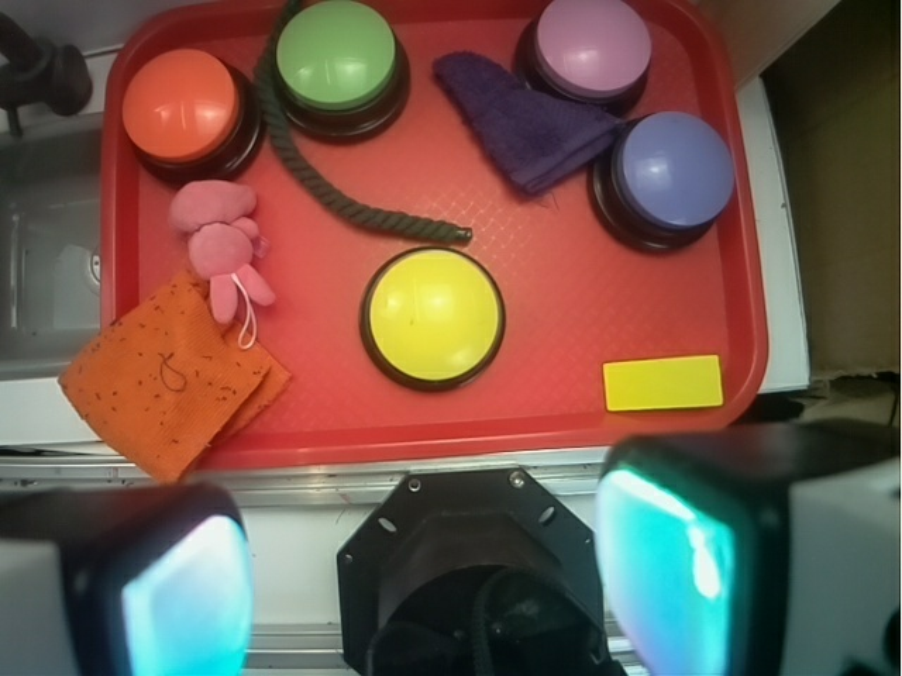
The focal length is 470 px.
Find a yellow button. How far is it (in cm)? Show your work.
Position in the image: (433, 314)
Edges: (360, 318), (505, 318)
Span in pixels = 505 − 360 = 145 px
True span ≈ 8.3 cm
Distance from the camera = focal length × true span ÷ span in pixels = 470 × 8.3 ÷ 145 = 26.9 cm
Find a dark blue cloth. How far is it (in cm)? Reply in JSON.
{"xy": [529, 127], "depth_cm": 28.0}
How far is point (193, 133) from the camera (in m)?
0.261
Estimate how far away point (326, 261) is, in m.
0.289
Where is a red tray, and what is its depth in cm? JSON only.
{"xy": [548, 354], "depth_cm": 29.0}
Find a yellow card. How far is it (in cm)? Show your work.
Position in the image: (661, 382)
Edges: (603, 387), (722, 380)
Span in pixels = √((722 − 603)² + (387 − 380)²) = 119 px
True span ≈ 7.2 cm
Distance from the camera = focal length × true span ÷ span in pixels = 470 × 7.2 ÷ 119 = 28.4 cm
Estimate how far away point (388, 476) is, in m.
0.282
